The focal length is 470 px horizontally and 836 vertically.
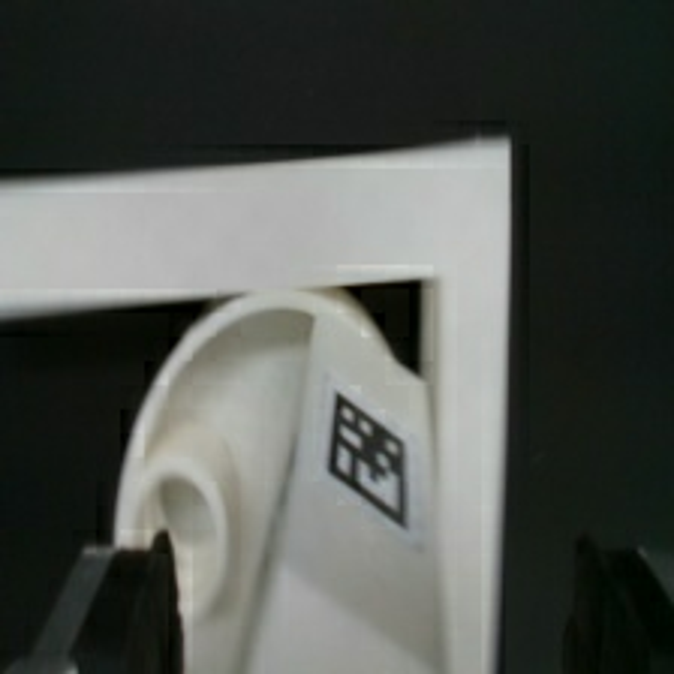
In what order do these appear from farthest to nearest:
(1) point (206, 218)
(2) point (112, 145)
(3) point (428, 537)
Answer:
1. (2) point (112, 145)
2. (1) point (206, 218)
3. (3) point (428, 537)

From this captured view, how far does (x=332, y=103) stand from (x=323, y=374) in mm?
64

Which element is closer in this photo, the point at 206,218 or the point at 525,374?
the point at 206,218

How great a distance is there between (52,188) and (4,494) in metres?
0.082

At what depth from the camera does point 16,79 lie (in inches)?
6.08

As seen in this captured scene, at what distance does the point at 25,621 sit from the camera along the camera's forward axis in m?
0.179

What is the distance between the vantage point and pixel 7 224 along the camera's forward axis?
13.1 centimetres

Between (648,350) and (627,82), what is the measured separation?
56 millimetres

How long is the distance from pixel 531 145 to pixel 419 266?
5.6 centimetres

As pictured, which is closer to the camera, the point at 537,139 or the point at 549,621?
the point at 537,139

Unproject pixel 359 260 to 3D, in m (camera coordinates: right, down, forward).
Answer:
(0.005, -0.012, 0.138)

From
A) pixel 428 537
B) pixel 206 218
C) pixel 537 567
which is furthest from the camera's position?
pixel 537 567

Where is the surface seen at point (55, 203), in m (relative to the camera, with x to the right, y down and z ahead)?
(-0.078, -0.020, 0.131)

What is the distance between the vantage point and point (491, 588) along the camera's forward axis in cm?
15.6

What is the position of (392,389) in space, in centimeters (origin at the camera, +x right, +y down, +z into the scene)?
(1.4, 0.9, 13.0)

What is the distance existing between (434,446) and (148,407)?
0.087 m

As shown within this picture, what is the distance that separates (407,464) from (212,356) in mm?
75

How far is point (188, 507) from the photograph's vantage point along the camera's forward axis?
0.540 feet

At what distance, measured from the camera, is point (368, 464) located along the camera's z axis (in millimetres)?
108

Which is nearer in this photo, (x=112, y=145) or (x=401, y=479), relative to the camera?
(x=401, y=479)

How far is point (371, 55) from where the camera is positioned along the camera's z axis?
15.9 centimetres

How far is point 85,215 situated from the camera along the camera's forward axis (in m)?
0.131

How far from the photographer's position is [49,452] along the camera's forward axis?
171 millimetres
